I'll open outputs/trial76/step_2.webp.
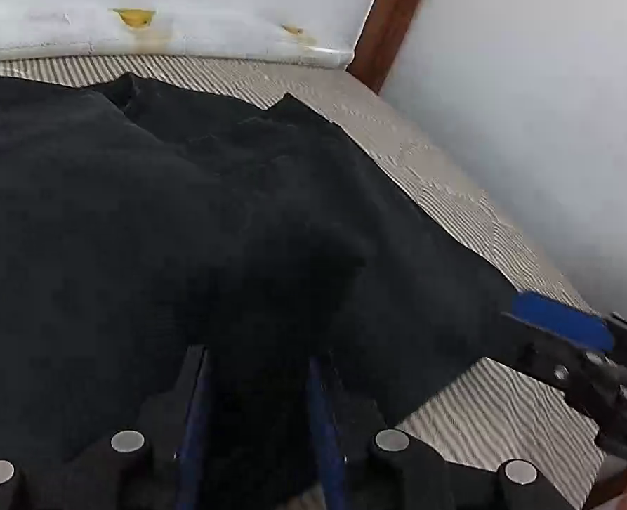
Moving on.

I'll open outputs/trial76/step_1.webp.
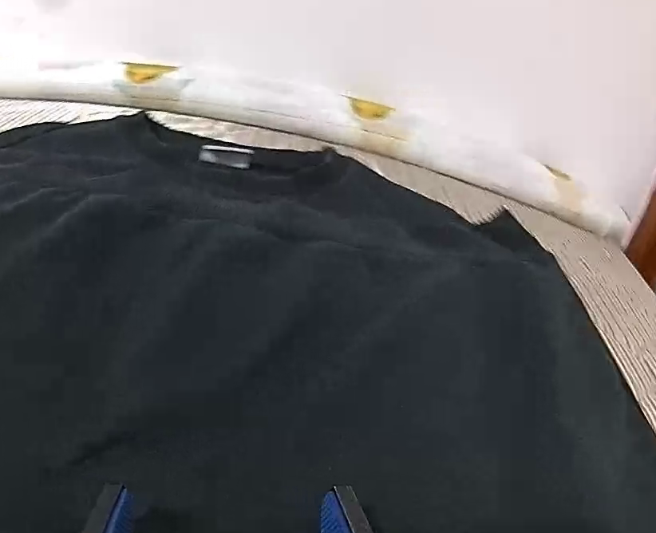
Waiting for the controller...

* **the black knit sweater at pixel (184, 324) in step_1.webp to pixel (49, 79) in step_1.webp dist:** 44.1 cm.
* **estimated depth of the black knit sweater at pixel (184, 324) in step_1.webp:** 18.9 cm.
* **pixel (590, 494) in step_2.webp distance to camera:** 23.3 cm.
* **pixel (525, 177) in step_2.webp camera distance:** 61.2 cm.
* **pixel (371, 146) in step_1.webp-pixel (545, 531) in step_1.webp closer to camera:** Pixel (545, 531) in step_1.webp.
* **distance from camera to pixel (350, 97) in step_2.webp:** 53.9 cm.
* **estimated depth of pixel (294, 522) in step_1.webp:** 13.6 cm.
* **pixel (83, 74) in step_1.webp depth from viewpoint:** 47.4 cm.
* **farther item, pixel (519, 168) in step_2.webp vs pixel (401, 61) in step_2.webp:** Pixel (401, 61) in step_2.webp.
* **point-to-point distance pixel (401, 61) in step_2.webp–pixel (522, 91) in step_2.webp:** 23.9 cm.
